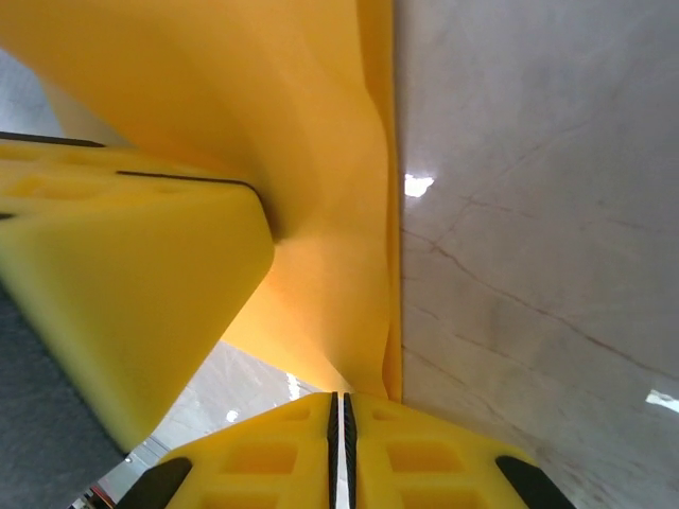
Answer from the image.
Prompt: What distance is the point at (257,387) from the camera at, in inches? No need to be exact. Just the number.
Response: 5

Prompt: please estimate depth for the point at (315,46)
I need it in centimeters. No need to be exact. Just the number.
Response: 5

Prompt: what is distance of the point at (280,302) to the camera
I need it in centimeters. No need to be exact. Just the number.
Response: 9

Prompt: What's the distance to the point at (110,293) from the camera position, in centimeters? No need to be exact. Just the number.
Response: 5

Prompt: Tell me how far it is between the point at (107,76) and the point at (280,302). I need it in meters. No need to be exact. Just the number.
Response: 0.06

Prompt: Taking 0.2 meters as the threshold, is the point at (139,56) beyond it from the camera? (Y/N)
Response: N

